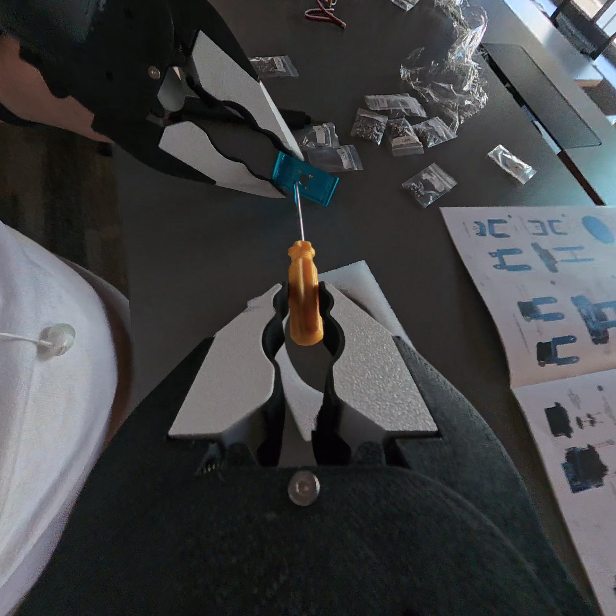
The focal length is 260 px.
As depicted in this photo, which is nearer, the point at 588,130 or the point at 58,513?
the point at 58,513

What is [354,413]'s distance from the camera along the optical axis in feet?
0.23

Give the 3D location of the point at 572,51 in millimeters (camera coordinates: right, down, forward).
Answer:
(1463, -1415, 1428)

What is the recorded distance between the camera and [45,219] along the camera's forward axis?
1282 millimetres

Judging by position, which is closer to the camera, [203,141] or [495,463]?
[495,463]

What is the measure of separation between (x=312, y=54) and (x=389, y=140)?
0.583 ft

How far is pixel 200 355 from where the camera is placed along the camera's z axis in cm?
8.7

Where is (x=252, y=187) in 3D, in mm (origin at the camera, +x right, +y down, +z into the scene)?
(-45, -98, 210)

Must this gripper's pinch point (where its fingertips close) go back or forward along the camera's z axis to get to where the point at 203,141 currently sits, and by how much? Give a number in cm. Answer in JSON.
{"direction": "forward", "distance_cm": 2.4}

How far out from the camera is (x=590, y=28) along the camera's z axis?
1.62 metres

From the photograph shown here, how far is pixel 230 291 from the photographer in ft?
0.74

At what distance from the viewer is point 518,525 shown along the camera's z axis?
0.159 ft

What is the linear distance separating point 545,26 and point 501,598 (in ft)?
8.40

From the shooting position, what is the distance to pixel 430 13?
465mm

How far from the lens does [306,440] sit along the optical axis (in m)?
0.19

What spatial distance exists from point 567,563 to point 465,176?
1.270ft

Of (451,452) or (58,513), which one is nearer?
(451,452)

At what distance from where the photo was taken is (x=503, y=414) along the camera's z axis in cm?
22.9

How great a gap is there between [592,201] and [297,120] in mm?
434

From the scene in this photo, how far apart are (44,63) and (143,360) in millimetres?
175

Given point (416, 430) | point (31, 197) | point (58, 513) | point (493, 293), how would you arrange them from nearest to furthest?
point (416, 430)
point (58, 513)
point (493, 293)
point (31, 197)

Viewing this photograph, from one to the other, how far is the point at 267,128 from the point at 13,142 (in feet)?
6.93

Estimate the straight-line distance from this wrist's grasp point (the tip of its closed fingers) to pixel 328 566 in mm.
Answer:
125

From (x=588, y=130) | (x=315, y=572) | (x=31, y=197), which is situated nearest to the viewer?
(x=315, y=572)

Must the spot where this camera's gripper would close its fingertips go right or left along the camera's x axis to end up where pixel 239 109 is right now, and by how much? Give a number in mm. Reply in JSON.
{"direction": "left", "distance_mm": 48}

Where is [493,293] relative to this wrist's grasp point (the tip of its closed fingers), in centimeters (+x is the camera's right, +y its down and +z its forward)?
(19.2, -0.2, 11.2)

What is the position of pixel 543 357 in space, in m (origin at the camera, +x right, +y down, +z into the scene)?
(0.225, 0.047, 0.247)
